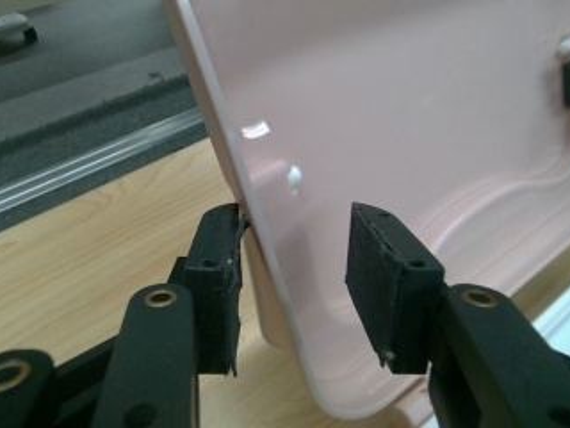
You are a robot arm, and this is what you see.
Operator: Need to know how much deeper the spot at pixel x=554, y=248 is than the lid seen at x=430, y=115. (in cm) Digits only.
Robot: 3.4
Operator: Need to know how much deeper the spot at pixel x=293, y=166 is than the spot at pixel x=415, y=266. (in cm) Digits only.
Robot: 6.1
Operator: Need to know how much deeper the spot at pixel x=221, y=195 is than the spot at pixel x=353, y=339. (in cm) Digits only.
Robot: 18.9
